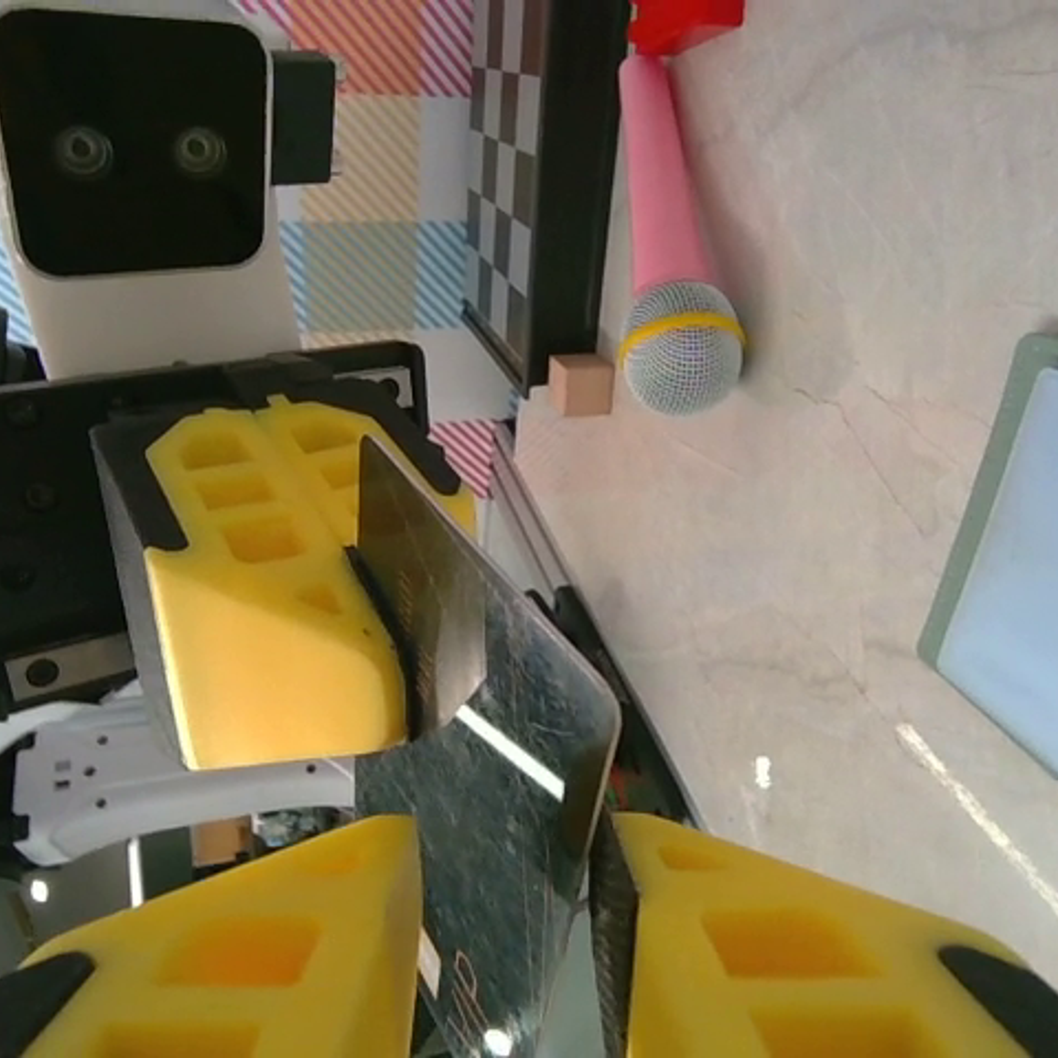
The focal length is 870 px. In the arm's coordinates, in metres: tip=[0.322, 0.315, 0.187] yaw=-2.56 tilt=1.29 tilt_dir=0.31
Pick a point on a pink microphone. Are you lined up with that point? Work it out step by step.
Pink microphone: pixel (684, 347)
Where the gripper would land, going straight down: (512, 857)
Error right in the image ~ -0.235 m, after correcting for the viewing angle (in raw pixels, the point is right of the landing spot)
Error up in the image ~ 0.055 m
Image right, in the arm's axes = (cos(yaw), sin(yaw)) = (cos(-2.56), sin(-2.56)) = (-0.836, -0.549)
Image up, in the arm's axes = (-sin(yaw), cos(yaw)) = (0.549, -0.836)
Move = error right * image right + error up * image up = -0.235 * (-0.836, -0.549) + 0.055 * (0.549, -0.836) = (0.227, 0.083) m
Goal = tip + move = (0.322, 0.315) + (0.227, 0.083) = (0.549, 0.398) m
Distance to move = sqrt(0.227**2 + 0.083**2) = 0.242 m
Lined up (within 0.02 m)? 0.242 >= 0.02, so no
